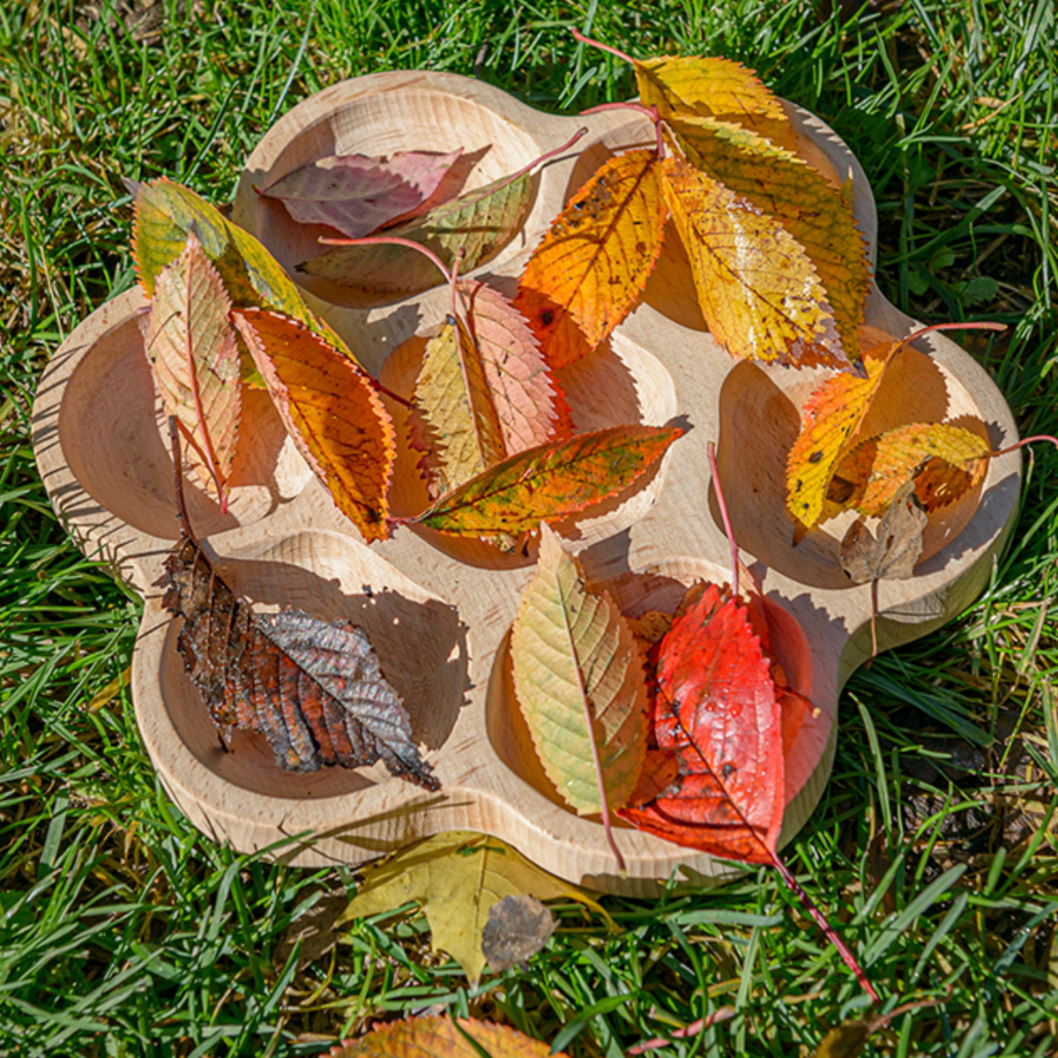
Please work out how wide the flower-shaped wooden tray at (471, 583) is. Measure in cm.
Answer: around 28.7 cm
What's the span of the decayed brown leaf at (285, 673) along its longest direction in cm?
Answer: around 10.1 cm
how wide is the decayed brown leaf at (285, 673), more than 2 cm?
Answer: yes
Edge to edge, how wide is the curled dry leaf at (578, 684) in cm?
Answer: around 3.5 cm
